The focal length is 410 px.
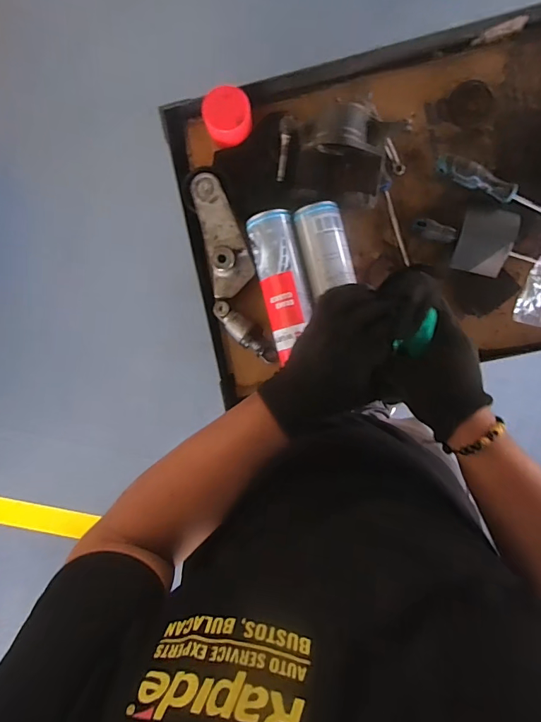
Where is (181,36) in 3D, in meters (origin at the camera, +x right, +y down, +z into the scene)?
(-0.358, -1.299, 1.639)

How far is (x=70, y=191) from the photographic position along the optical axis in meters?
1.69

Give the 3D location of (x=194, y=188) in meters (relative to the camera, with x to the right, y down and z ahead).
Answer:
(-0.109, -0.248, 0.587)

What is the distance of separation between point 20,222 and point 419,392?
1781 mm

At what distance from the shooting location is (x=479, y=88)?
57.8 cm

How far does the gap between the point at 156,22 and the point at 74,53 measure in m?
0.34

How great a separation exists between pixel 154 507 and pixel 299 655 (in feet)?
0.68

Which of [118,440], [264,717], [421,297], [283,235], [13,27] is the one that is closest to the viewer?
[264,717]

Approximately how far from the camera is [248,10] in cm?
157.9

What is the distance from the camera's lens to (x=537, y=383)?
1395 millimetres

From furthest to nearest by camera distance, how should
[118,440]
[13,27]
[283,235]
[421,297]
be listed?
[118,440] > [13,27] > [283,235] > [421,297]

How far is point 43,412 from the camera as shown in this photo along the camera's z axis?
6.294 feet

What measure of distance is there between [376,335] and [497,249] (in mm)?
332

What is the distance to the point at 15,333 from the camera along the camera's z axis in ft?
5.68

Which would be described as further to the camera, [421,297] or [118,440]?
[118,440]

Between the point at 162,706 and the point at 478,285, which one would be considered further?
the point at 478,285

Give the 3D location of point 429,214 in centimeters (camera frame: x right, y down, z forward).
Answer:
(23.5, -21.7, 60.5)

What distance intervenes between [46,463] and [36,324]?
71.8 centimetres

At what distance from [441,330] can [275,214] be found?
308mm

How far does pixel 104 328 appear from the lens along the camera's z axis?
6.341 ft

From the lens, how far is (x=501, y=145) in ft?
1.87

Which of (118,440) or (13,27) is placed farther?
(118,440)

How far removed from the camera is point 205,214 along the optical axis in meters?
0.59
